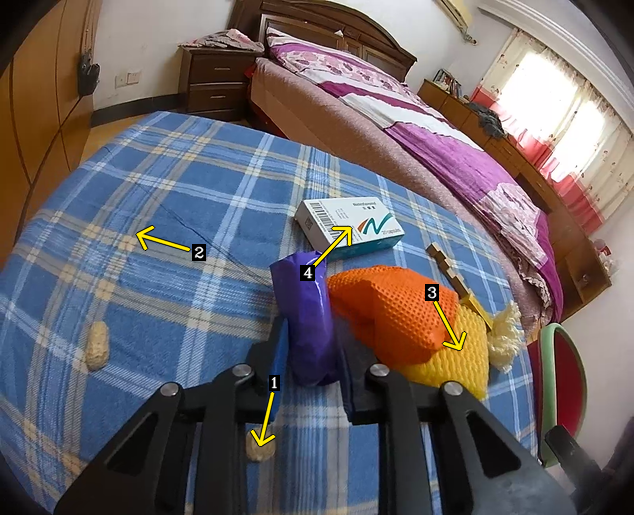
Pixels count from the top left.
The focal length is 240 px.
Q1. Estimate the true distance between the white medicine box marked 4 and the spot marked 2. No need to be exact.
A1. 16 centimetres

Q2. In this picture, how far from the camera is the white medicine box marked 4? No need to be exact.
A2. 19 centimetres

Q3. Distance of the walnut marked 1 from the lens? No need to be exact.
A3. 9 centimetres

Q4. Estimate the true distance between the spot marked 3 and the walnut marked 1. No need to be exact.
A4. 14 centimetres

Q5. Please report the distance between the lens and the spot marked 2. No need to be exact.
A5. 14 centimetres

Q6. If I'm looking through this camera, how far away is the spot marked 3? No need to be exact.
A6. 14 centimetres

